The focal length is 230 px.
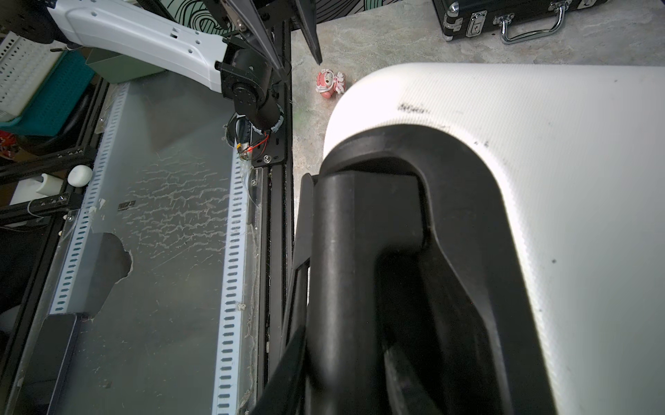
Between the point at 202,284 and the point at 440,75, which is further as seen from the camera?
the point at 202,284

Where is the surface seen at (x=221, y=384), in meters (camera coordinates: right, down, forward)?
(-0.174, 0.252, 0.353)

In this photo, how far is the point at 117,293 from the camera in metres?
0.43

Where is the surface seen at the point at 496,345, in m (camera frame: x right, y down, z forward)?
(0.051, 0.041, 0.074)

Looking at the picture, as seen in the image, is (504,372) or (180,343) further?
(180,343)

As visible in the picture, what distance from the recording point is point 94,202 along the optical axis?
20.32 inches

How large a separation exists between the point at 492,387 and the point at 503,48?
1.883 feet

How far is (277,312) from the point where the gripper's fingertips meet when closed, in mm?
312

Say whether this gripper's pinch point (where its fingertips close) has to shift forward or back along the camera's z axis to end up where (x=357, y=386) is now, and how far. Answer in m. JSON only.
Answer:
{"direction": "back", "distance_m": 0.023}

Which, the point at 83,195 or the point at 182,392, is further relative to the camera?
the point at 83,195

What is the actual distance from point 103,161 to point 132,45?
0.37 metres

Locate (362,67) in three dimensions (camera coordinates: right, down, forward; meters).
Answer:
(0.055, -0.277, 0.499)

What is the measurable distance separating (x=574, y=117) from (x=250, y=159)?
0.47 meters

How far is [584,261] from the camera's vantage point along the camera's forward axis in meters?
0.08

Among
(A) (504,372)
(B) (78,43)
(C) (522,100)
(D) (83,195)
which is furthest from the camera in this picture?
(D) (83,195)

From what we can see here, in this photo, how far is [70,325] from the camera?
418mm

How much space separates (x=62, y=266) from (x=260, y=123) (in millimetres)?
489

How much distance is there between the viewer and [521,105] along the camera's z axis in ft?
0.33

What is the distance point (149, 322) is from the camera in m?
0.40

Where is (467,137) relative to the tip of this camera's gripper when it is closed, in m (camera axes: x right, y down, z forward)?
(0.053, -0.077, 0.001)

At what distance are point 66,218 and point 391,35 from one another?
812 mm

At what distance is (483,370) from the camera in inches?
2.98

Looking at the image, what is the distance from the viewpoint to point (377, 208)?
92mm

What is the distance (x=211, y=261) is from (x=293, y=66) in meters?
0.43

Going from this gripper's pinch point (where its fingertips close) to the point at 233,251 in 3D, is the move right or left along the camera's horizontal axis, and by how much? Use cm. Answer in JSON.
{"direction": "left", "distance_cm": 18.5}

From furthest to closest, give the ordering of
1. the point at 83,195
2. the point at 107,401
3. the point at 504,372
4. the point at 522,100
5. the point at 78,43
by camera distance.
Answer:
the point at 83,195
the point at 107,401
the point at 78,43
the point at 522,100
the point at 504,372

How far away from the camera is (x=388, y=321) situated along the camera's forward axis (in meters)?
0.09
